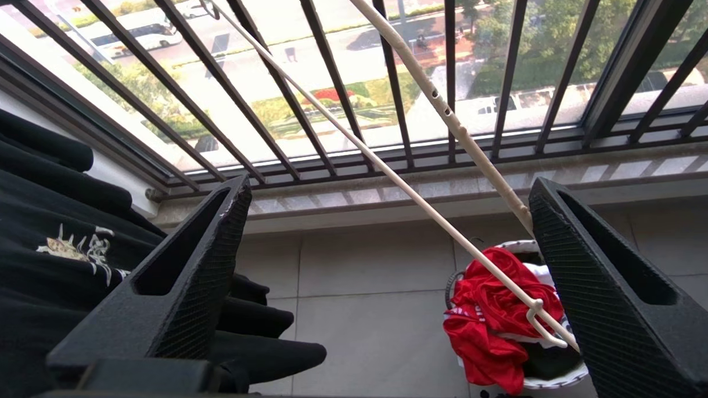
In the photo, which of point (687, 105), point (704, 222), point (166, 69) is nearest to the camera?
point (166, 69)

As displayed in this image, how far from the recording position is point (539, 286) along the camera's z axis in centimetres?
94.1

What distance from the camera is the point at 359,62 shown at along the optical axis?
85.9 cm

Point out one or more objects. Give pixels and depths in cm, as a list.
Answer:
- basket (561, 381): 88.0 cm

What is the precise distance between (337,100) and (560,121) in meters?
0.652

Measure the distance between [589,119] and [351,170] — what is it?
0.705 meters

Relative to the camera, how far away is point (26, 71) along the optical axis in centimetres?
90.4

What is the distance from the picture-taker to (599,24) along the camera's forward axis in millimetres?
781

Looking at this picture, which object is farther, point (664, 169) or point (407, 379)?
point (407, 379)

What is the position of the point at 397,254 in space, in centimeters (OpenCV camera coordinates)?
(16.0, 20.6, 143.5)

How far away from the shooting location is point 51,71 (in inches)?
35.92

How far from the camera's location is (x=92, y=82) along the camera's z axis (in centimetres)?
92.6

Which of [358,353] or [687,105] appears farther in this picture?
[358,353]

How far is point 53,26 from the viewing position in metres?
0.766

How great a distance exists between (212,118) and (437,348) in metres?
1.012

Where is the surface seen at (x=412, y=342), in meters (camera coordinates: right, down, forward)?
(0.197, 0.492, 1.308)

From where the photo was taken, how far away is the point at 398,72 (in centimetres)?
87.6

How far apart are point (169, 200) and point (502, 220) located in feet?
4.031
